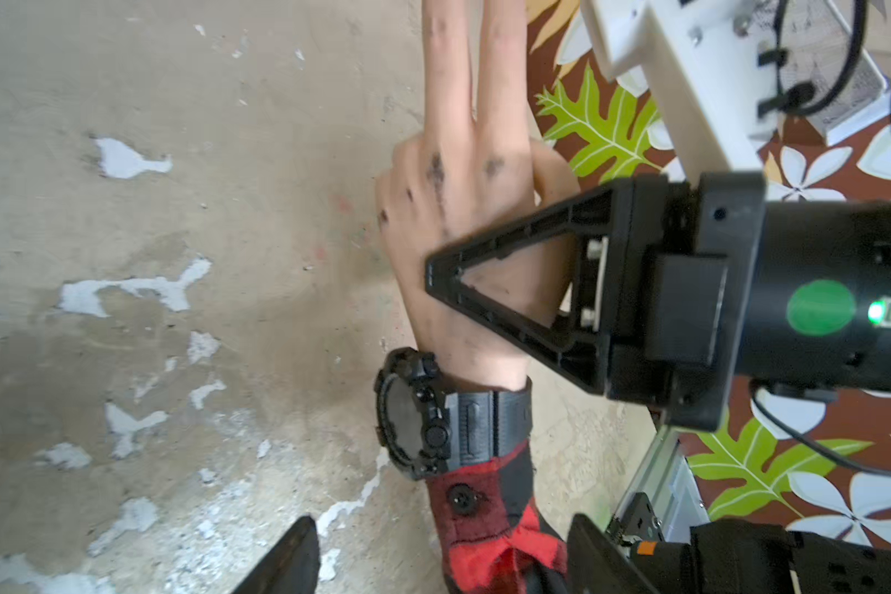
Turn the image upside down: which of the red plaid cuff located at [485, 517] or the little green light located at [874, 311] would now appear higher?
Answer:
The red plaid cuff.
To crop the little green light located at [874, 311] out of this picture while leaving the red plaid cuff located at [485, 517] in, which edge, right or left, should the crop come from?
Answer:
Right.
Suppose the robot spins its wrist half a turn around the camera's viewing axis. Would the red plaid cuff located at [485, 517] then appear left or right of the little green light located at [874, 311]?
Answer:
Right.
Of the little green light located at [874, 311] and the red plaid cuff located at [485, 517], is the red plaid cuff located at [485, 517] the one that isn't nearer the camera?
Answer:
Yes.
